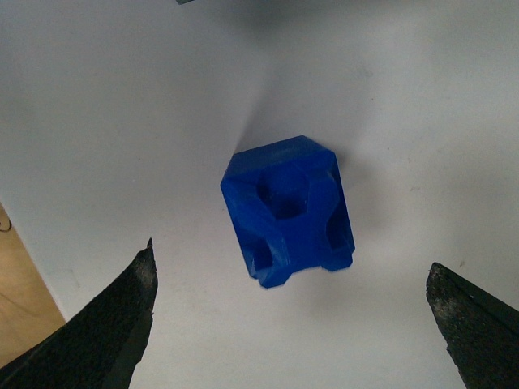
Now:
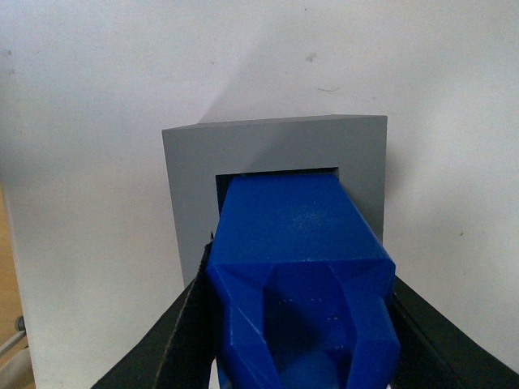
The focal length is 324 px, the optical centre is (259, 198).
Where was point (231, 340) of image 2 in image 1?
on the gripper
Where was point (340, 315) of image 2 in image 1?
on the gripper
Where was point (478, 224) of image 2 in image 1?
out of view
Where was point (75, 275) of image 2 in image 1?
[18, 111]
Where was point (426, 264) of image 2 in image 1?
out of view
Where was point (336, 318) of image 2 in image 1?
on the gripper
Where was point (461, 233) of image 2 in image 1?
out of view
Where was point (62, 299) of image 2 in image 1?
[16, 152]
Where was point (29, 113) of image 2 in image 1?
out of view
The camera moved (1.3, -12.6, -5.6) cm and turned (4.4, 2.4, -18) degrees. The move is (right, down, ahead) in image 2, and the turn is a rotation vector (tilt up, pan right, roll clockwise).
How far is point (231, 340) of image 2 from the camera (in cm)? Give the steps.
Match in image 1: it moves with the camera, so can't triangulate
Estimated depth ≈ 6.6 cm
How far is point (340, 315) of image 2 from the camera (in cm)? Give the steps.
Match in image 1: it moves with the camera, so can't triangulate
Estimated depth ≈ 7.2 cm
